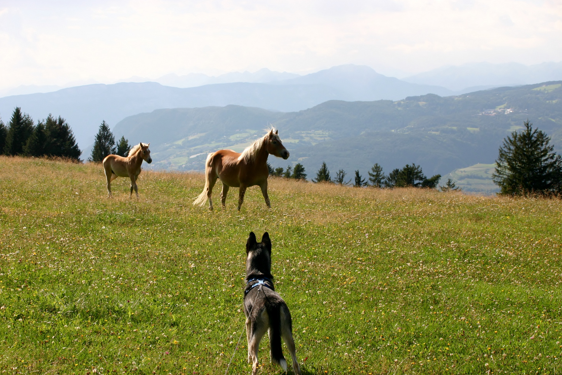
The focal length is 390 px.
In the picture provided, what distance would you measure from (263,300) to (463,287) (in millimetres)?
7144

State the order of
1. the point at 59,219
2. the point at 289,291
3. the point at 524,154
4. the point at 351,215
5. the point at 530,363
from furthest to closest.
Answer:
the point at 524,154, the point at 351,215, the point at 59,219, the point at 289,291, the point at 530,363

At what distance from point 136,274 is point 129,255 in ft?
5.47

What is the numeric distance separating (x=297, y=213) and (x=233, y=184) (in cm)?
339

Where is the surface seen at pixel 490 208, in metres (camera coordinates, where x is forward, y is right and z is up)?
(19.81, 10.61, -1.06)

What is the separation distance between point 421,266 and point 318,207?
8.90m

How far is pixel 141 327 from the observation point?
7054mm

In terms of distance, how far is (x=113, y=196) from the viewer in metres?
19.9

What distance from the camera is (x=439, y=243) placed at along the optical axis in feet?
46.0

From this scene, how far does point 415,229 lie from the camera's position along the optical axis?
15.6m

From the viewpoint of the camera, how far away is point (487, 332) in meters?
7.85

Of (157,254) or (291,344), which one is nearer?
(291,344)

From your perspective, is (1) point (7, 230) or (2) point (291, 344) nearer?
(2) point (291, 344)

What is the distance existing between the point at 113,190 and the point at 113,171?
5.03 ft

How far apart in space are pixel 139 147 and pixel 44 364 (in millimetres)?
16553

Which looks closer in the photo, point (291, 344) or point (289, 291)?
point (291, 344)

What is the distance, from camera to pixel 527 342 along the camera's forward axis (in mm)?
7462

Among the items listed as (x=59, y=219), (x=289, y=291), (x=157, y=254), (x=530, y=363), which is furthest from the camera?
(x=59, y=219)

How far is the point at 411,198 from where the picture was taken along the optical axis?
2292 centimetres

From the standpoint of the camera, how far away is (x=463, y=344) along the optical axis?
7.29 metres

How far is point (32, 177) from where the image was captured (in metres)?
22.8

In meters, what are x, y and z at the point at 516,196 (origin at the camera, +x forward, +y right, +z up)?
(24.48, 14.73, -0.55)

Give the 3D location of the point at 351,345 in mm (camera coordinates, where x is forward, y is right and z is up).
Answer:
(7065, 1284, -2862)
